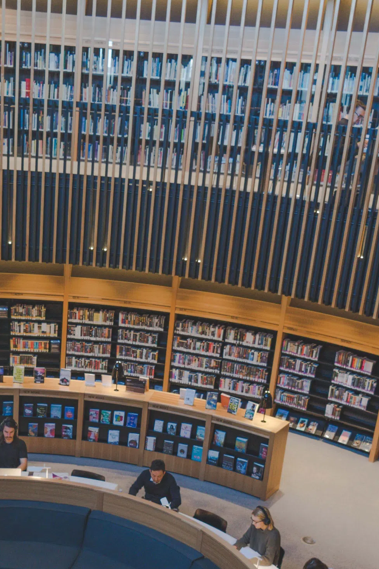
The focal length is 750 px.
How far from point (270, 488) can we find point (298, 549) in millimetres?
1216

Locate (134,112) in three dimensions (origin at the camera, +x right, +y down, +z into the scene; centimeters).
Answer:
(-71, -214, 984)

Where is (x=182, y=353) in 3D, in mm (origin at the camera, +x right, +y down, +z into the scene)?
(-101, 1031, 11105)

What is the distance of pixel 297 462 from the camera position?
10087mm

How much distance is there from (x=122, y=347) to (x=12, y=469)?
3.96m

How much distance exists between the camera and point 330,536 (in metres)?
8.30

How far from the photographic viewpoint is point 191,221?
981 cm

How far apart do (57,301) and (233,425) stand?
11.4ft

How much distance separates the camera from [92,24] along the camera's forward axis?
963 cm

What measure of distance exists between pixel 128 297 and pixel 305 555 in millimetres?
4654

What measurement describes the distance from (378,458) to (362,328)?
1.84m

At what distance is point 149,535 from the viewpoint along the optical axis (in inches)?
261

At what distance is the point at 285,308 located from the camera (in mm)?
10664

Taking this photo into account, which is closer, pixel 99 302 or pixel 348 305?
pixel 348 305

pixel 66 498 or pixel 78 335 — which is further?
pixel 78 335

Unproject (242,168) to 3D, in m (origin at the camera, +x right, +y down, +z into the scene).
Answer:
(0.63, -1.40, 9.58)

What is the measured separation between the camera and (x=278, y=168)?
9.42 metres

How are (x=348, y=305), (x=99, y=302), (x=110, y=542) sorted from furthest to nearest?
(x=99, y=302)
(x=348, y=305)
(x=110, y=542)

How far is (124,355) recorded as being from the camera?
1129 centimetres

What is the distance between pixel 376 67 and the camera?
8634 millimetres

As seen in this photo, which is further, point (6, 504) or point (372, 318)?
point (372, 318)

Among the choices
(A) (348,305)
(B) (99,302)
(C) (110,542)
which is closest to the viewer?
(C) (110,542)

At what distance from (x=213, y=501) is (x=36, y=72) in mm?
5892
